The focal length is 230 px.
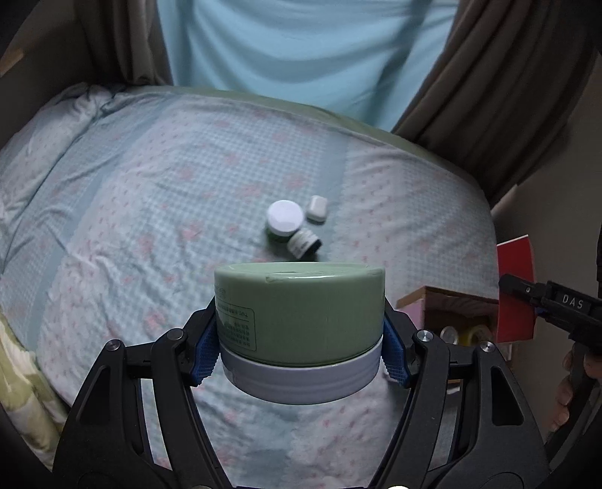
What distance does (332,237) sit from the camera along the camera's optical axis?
0.485 meters

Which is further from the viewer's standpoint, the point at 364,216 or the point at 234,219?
the point at 364,216

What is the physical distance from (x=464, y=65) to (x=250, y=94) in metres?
0.729

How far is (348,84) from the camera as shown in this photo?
0.816 meters

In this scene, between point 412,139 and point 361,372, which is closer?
point 361,372

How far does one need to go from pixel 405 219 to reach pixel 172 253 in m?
0.538

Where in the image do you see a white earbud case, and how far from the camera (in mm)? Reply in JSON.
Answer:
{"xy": [317, 209], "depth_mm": 494}

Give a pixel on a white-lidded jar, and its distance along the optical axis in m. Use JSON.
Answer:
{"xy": [285, 218], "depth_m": 0.430}

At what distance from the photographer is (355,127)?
0.689m

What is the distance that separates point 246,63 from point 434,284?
1.068m

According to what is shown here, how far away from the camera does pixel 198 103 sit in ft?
2.067

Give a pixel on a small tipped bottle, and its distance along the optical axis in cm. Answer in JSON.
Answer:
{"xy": [303, 243], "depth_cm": 41.6}

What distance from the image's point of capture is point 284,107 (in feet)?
2.226

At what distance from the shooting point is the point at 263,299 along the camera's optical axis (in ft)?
0.200

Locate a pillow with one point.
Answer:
[45, 128]

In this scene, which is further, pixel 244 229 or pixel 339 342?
pixel 244 229

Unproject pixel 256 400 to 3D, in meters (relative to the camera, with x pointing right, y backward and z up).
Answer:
(-0.073, -0.301, -0.277)

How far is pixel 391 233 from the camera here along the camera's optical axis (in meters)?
0.514

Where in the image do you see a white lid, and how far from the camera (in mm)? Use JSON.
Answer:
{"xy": [302, 382], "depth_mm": 58}

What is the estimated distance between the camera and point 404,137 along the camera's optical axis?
2.560ft

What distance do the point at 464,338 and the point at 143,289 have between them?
0.683 m

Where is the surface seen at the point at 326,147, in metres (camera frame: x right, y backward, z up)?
(0.069, -0.615, 0.233)
